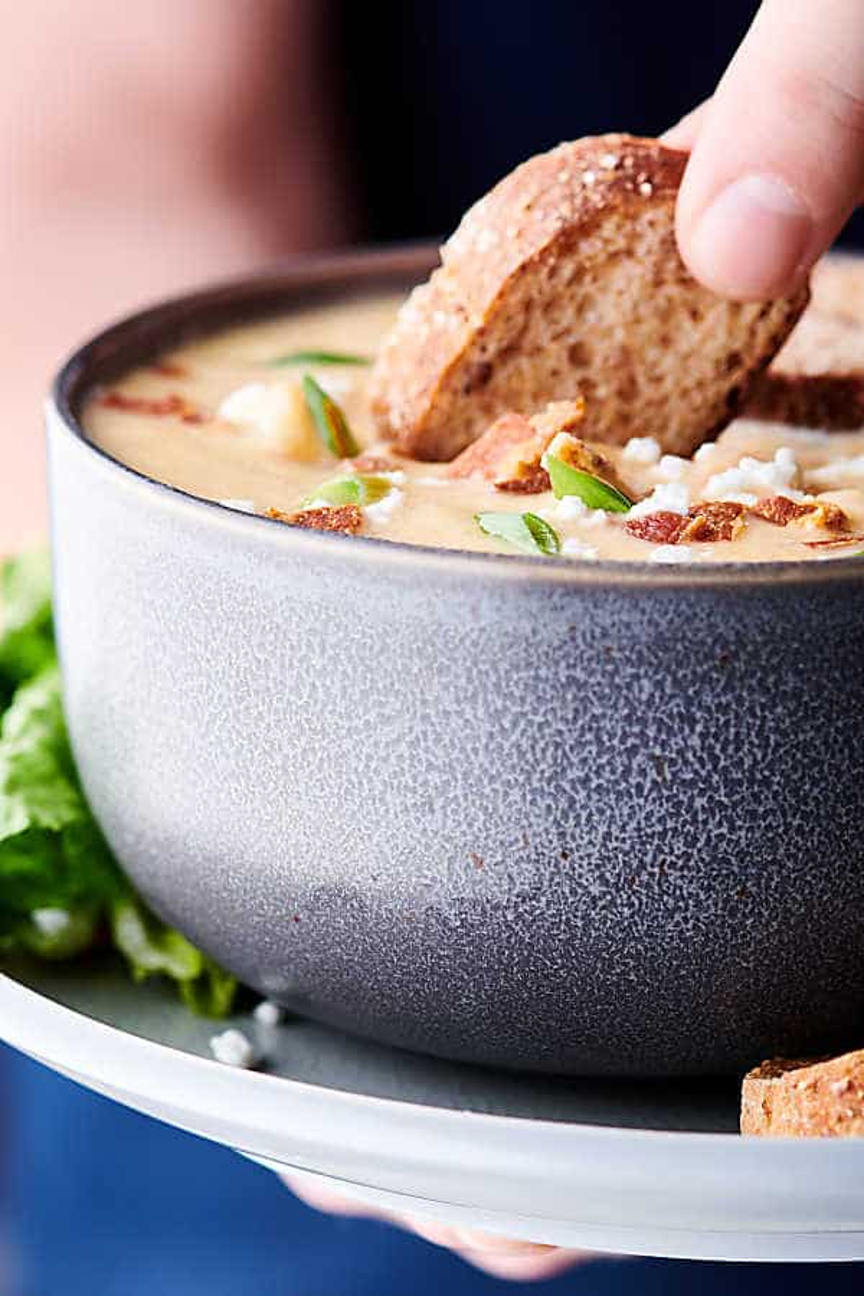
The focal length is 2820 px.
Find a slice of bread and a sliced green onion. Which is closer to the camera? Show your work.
Slice of bread: pixel (573, 313), depth ≈ 41.9 cm
Sliced green onion: pixel (320, 359), depth ≈ 46.5 cm
Compare the depths: 41.9 < 46.5
Answer: slice of bread
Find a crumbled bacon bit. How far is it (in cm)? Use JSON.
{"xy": [690, 524], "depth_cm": 36.9}
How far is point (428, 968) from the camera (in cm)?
37.3
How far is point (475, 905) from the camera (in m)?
0.364
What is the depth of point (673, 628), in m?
0.345
